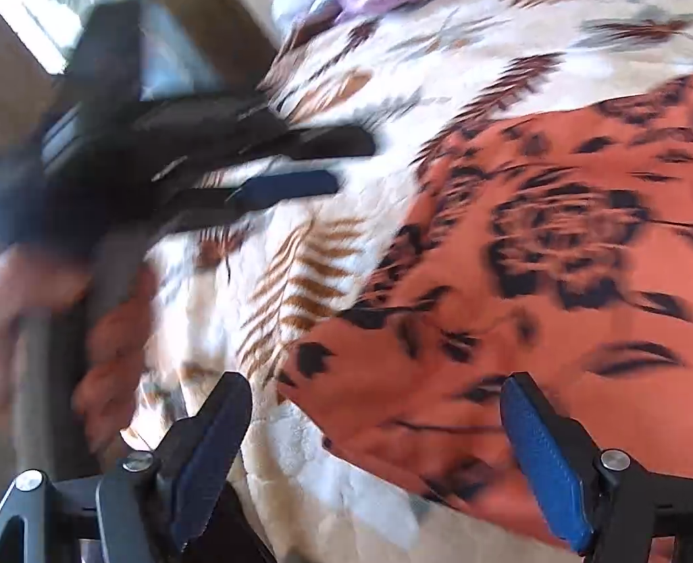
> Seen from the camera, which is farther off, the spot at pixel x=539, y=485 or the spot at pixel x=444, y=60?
spot at pixel x=444, y=60
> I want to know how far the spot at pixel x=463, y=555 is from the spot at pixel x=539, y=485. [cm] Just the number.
10.6
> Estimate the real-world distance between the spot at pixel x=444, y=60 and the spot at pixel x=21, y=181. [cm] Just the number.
50.1
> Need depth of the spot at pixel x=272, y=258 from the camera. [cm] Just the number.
37.1
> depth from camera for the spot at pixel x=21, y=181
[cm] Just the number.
10.9
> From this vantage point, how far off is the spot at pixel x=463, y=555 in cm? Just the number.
15.3
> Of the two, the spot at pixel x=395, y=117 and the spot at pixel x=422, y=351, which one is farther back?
spot at pixel x=395, y=117
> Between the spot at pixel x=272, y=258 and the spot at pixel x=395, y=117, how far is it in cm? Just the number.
21.4
